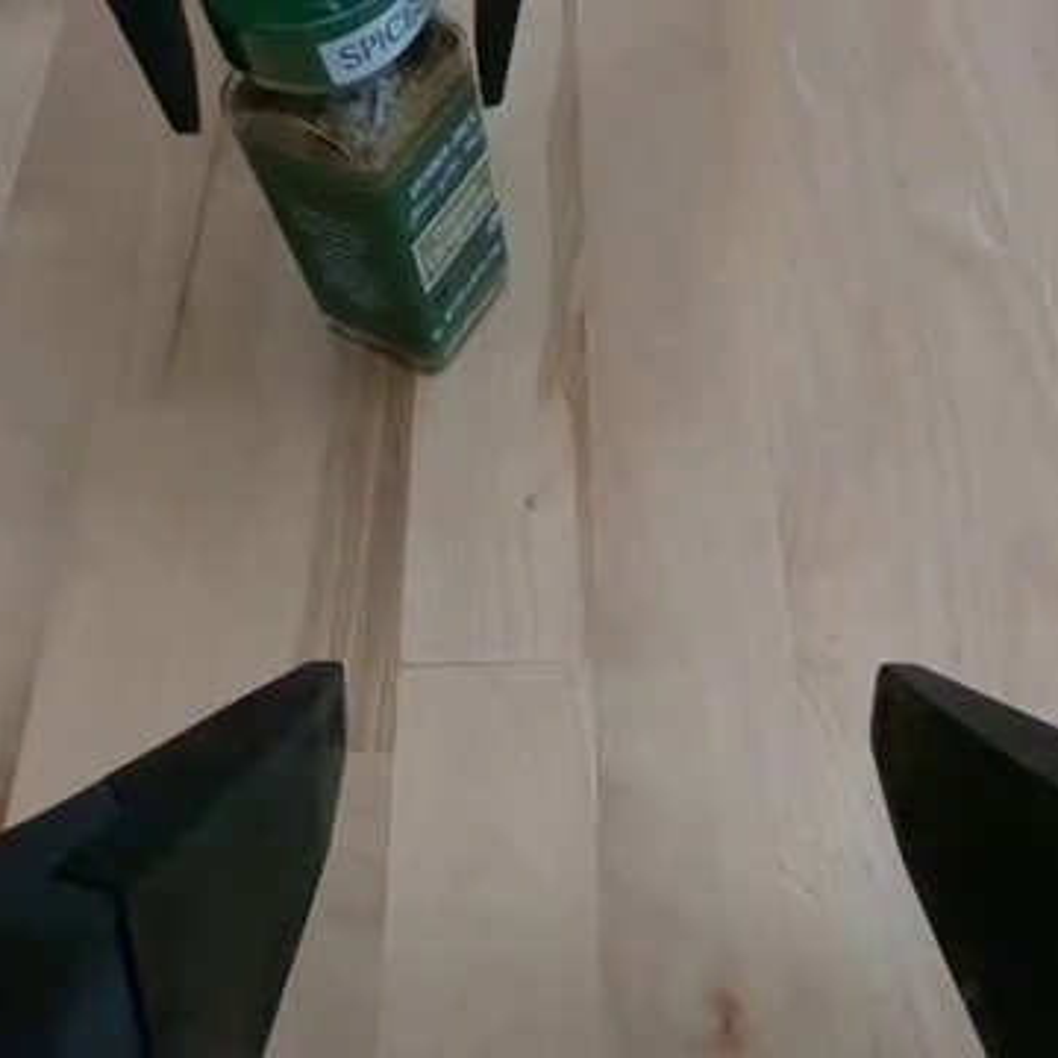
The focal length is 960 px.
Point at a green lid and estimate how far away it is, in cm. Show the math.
Location: (310, 45)
Edge pixels: (224, 47), (407, 47)
Span in the image = 407 − 224 = 183 px
True span ≈ 3.5 cm
Distance from the camera = focal length × true span ÷ span in the image = 960 × 3.5 ÷ 183 = 18.4 cm
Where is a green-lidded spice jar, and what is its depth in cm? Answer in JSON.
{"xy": [354, 101], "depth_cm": 18.6}
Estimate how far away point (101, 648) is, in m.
0.242
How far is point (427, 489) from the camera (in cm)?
25.0
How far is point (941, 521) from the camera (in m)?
0.233
